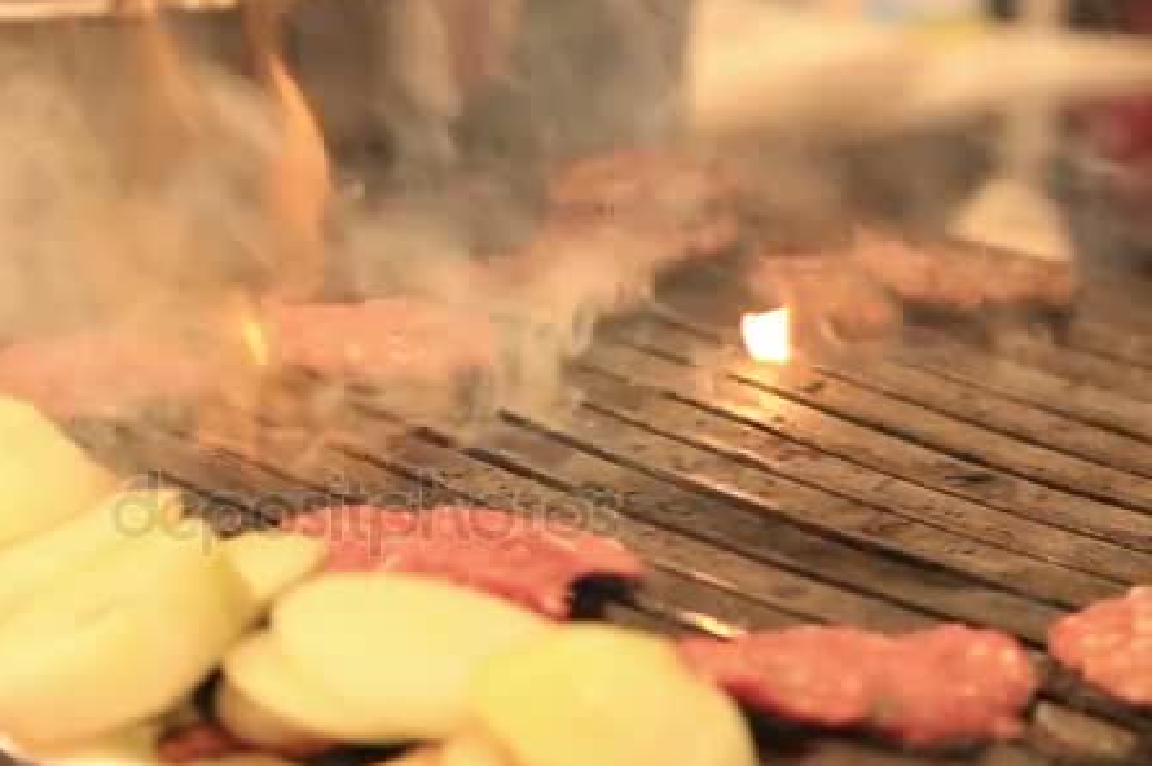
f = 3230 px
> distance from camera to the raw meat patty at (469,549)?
81.6 centimetres
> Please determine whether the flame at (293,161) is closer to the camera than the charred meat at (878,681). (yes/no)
no
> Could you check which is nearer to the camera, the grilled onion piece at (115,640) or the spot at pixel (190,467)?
the grilled onion piece at (115,640)
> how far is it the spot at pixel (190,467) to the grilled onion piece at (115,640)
15.8 centimetres
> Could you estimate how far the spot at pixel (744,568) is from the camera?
84.6 centimetres
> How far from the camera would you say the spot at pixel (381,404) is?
95.6 centimetres
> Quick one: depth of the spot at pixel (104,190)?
112.6 centimetres
